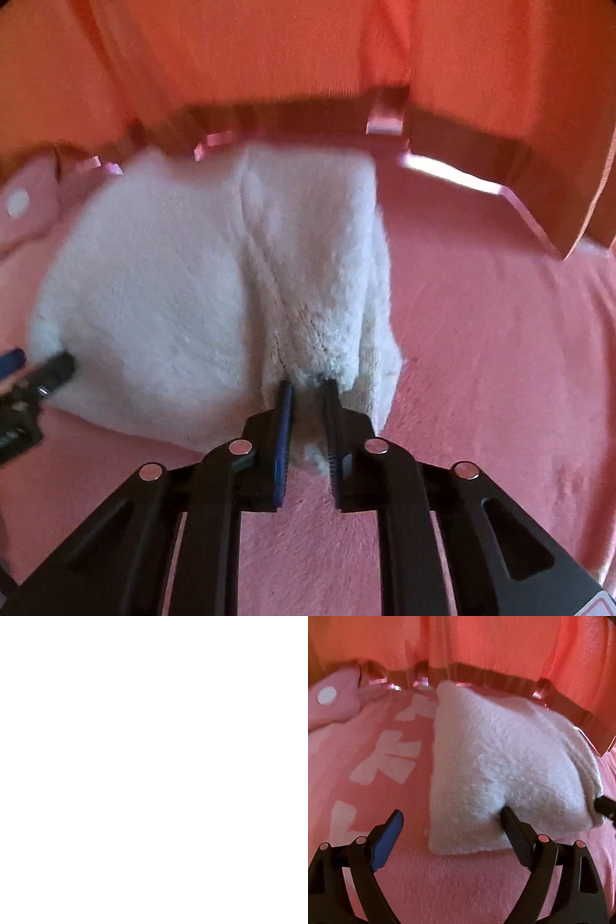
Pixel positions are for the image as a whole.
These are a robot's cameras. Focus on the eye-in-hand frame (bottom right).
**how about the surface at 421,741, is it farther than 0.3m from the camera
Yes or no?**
No.

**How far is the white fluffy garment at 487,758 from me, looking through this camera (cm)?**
13

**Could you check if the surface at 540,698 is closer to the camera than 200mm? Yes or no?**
No.

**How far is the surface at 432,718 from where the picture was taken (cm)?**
26

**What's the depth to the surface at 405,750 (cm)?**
21

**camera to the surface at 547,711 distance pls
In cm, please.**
21

